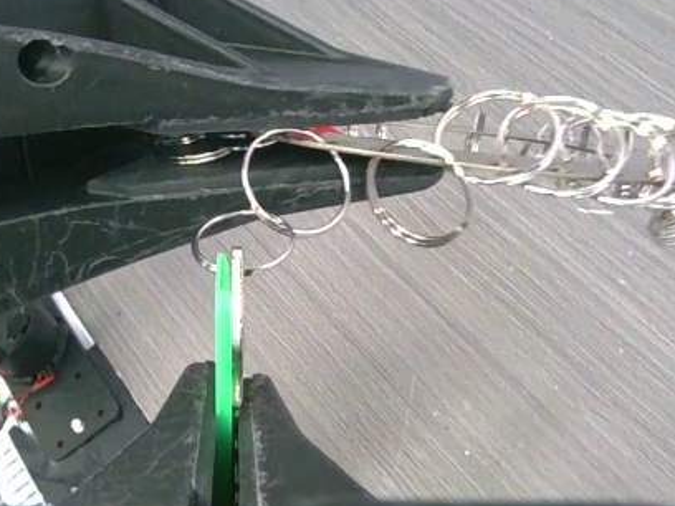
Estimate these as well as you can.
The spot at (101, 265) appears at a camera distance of 14.3 centimetres.
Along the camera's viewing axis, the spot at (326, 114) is 14.3 centimetres out.
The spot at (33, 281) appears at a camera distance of 13.6 centimetres.
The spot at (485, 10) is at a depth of 69.1 centimetres.
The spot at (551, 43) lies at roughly 66.4 centimetres from the camera.
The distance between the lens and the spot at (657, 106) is 62.2 centimetres.
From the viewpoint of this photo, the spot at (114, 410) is 54.6 centimetres away.
